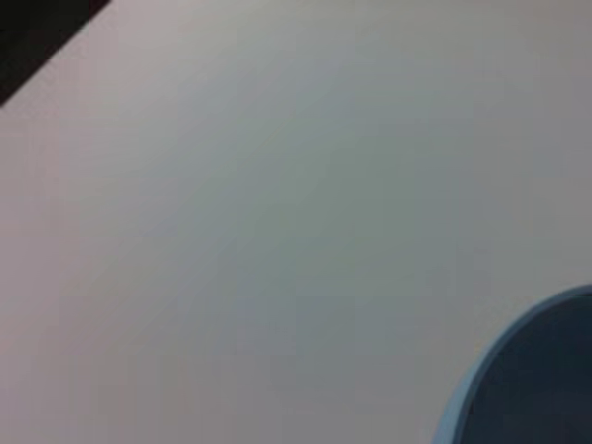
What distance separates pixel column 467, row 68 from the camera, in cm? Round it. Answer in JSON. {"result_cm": 62}
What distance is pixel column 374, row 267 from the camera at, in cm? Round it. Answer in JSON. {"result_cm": 56}
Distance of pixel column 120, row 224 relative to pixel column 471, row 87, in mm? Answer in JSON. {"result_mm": 401}
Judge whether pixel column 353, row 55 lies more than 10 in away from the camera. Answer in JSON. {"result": true}
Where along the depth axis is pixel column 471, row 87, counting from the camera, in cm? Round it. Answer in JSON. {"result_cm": 61}
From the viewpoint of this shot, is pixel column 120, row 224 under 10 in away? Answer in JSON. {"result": false}
